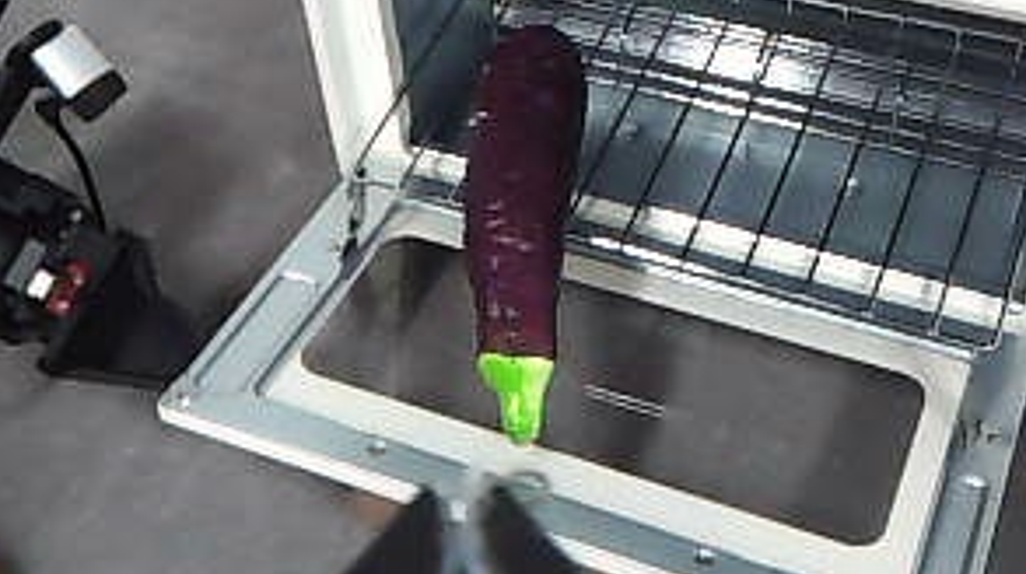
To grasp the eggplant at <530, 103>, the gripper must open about 0.037 m.
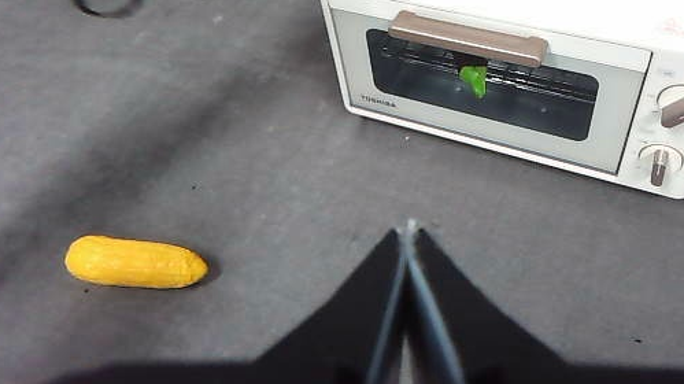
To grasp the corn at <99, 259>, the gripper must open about 0.040 m.
